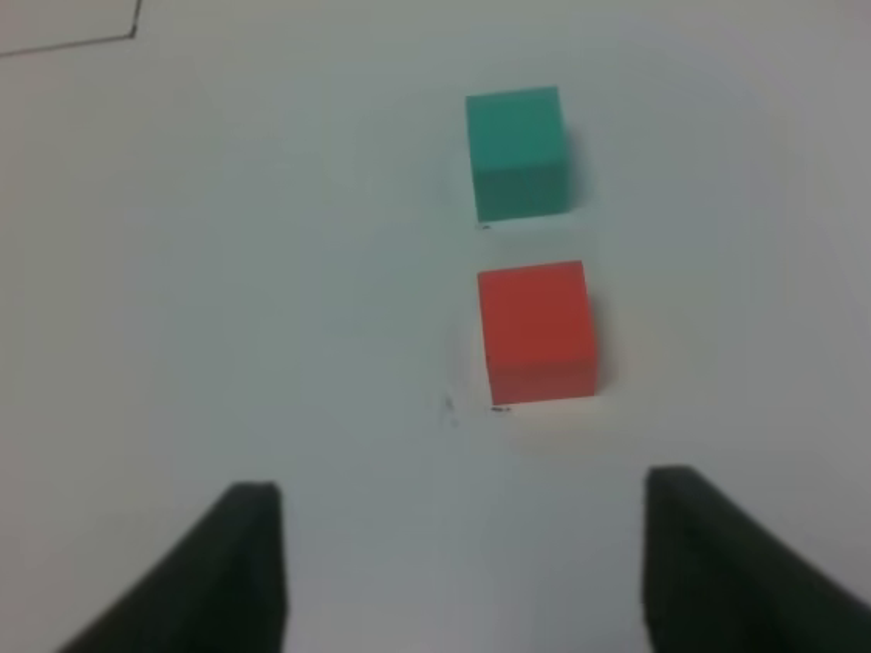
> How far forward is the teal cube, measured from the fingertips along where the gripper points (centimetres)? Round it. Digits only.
27
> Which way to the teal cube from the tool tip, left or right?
right
